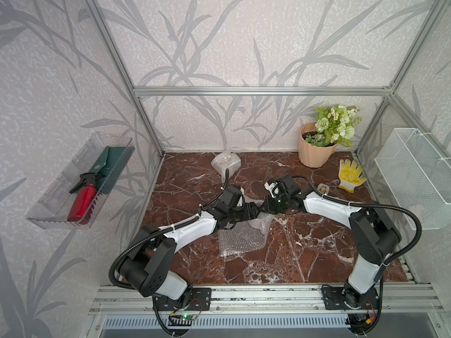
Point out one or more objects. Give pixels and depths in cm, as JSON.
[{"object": "yellow work glove", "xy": [349, 175], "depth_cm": 111.5}, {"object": "aluminium mounting rail", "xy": [294, 299], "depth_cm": 76.5}, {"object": "terracotta flower pot", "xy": [307, 151], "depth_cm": 105.1}, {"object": "red handled pruning shears", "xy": [84, 191], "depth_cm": 62.0}, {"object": "green garden trowel", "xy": [108, 165], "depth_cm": 73.5}]
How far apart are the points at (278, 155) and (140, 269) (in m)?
0.921
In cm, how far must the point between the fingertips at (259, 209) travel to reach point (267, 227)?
8.8
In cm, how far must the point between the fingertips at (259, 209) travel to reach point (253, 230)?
10.2
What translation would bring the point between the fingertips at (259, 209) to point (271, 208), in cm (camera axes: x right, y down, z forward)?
4.3, -2.1, -9.4
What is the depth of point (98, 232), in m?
0.782
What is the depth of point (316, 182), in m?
1.098
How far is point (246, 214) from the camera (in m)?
0.785
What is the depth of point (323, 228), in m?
0.933
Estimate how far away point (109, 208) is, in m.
0.840
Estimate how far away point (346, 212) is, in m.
0.527
